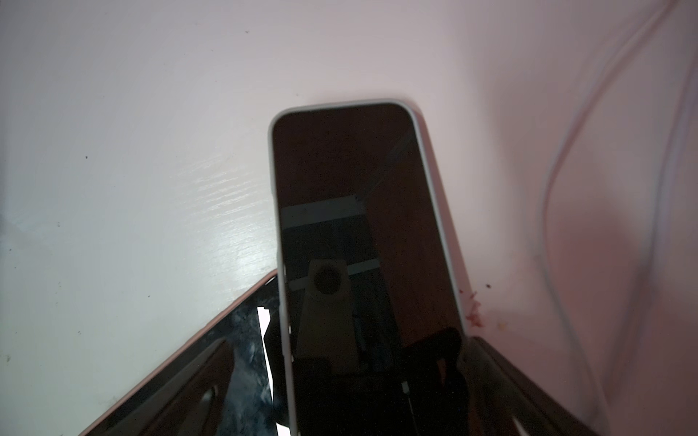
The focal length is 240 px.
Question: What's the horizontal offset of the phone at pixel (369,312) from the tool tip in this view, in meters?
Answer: 0.011 meters to the right, approximately.

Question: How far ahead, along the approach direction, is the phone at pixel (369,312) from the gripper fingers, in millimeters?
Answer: Something like 20 millimeters.

